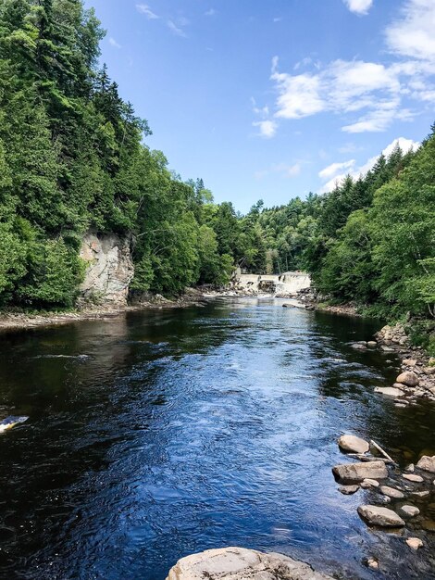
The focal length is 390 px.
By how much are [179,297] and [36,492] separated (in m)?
51.3

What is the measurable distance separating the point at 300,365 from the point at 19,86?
31.9 metres

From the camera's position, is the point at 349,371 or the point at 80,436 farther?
the point at 349,371

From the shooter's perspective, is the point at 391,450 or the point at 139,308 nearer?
the point at 391,450

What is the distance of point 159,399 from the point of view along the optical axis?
45.0 feet

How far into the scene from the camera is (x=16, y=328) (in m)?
25.8

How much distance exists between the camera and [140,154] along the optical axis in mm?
48188

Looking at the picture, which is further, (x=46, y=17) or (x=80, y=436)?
(x=46, y=17)

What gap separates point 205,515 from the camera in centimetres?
746

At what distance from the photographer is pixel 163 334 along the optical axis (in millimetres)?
27031

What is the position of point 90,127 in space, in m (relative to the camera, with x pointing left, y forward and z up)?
(12.99, 39.34, 16.58)

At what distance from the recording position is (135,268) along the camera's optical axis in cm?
4622

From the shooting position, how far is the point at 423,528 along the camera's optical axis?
23.3ft

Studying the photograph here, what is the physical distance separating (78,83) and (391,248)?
36391 mm

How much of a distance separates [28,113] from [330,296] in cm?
4555

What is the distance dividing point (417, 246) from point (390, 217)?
5975 millimetres

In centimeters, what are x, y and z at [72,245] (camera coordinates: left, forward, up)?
(1302, 3466, 404)

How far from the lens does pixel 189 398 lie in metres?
14.0

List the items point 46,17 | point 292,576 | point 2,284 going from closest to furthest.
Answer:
point 292,576, point 2,284, point 46,17

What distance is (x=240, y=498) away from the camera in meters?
8.12

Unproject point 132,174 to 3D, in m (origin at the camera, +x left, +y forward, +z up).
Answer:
(9.78, 44.50, 13.30)

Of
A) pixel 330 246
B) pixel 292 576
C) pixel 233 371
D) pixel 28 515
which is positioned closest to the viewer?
pixel 292 576

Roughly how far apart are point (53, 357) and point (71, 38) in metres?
36.0
